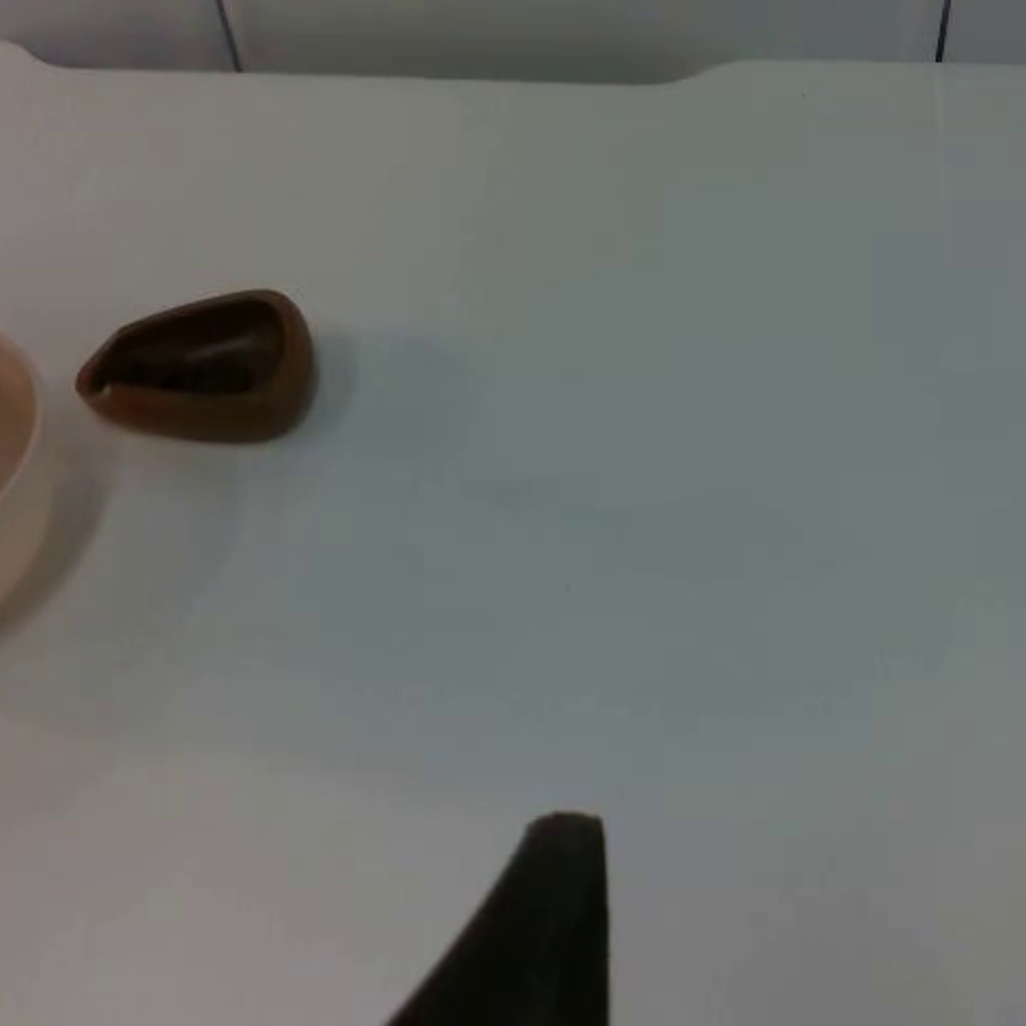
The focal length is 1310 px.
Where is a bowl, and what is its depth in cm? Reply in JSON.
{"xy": [11, 375], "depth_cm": 48.9}
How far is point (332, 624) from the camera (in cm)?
48.5
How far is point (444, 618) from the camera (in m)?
0.48
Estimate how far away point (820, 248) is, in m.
0.63
